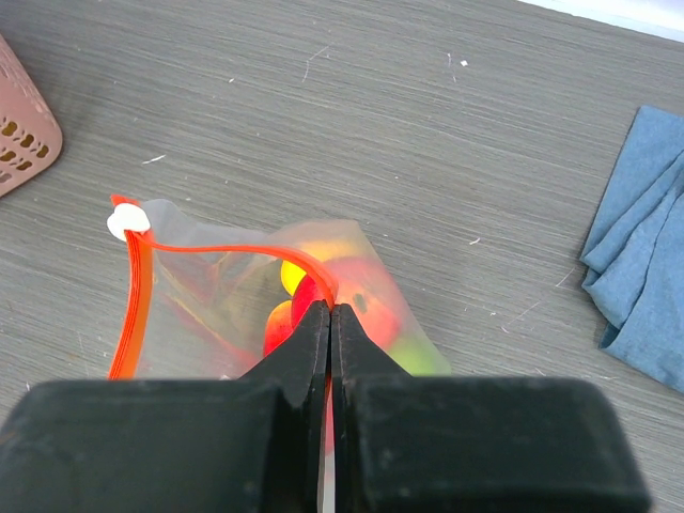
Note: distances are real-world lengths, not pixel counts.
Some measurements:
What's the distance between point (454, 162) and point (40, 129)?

Around 41.2cm

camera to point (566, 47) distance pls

Around 47.4cm

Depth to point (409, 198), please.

Around 42.8cm

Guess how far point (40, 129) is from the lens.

Around 40.0cm

